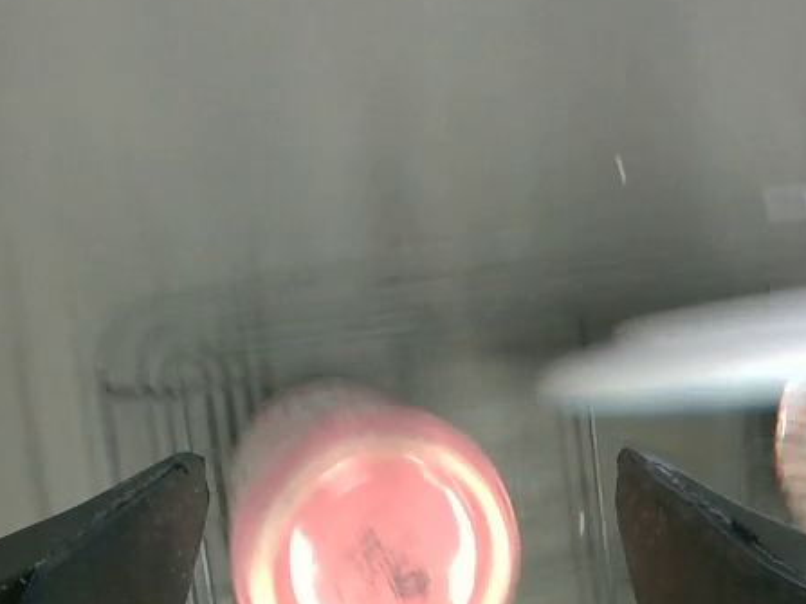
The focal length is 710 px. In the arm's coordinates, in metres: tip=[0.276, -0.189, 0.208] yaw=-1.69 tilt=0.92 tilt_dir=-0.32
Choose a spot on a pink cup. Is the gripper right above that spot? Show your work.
Pink cup: pixel (374, 567)
Where the gripper would land: (366, 450)
Gap right in the picture ≈ 0.003 m
Gap up in the picture ≈ -0.035 m
Picture right, in the arm's axes = (cos(yaw), sin(yaw)) = (cos(-1.69), sin(-1.69)) = (-0.119, -0.993)
Picture up, in the arm's axes = (-sin(yaw), cos(yaw)) = (0.993, -0.119)
Move = gap right * picture right + gap up * picture up = 0.003 * (-0.119, -0.993) + (-0.035) * (0.993, -0.119) = (-0.035, 0.001) m
Goal = tip + move = (0.276, -0.189) + (-0.035, 0.001) = (0.241, -0.188) m
Distance to move = sqrt((-0.035)^2 + 0.001^2) = 0.035 m
Lined up (within 0.02 m)? 0.035 >= 0.02, so no
